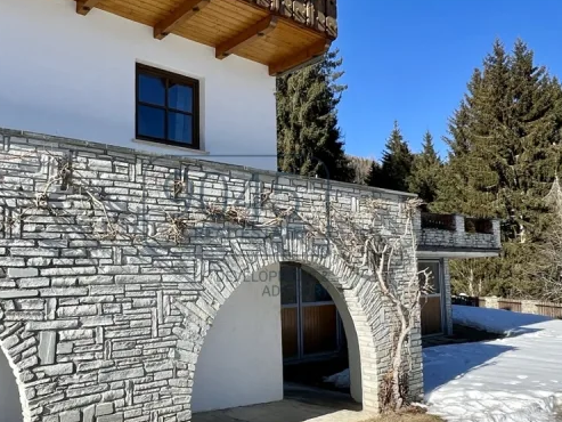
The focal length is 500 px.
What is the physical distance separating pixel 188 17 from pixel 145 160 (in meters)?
2.77

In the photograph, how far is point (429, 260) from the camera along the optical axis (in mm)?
15161

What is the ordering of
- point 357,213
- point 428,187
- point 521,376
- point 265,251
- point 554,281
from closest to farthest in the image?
point 265,251 → point 357,213 → point 521,376 → point 554,281 → point 428,187

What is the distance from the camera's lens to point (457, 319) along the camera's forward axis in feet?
54.5

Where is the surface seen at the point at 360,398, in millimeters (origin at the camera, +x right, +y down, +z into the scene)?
(1236, 2944, 7913)

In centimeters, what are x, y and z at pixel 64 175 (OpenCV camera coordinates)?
(-197, -33, 442)

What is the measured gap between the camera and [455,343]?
45.1 feet

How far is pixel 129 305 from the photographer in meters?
4.76

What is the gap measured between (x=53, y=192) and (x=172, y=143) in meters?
3.12

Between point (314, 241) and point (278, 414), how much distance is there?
265cm

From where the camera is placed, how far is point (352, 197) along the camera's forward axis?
7.23 m

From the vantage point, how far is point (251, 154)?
824 centimetres

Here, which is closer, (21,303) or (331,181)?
(21,303)

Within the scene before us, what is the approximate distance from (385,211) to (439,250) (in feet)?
22.4

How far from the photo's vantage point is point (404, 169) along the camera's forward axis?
26.9m

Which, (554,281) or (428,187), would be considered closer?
(554,281)

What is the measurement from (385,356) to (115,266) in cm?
429

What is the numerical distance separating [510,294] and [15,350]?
2362 centimetres

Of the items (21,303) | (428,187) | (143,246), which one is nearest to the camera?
(21,303)

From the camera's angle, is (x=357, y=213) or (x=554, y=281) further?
(x=554, y=281)

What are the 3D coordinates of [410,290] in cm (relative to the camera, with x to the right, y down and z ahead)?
(193, 120, 768)

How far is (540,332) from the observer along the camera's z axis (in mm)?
15029

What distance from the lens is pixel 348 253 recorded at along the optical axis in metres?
6.94
